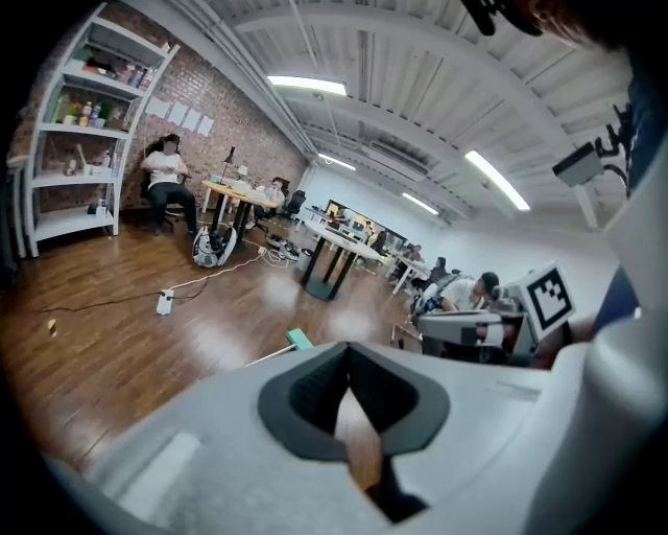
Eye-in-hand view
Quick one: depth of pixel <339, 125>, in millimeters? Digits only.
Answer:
2871
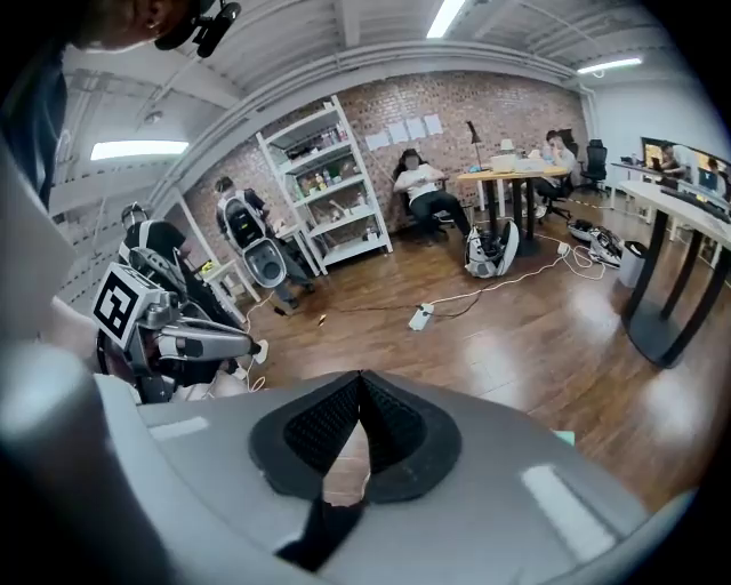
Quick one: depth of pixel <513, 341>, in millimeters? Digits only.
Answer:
711
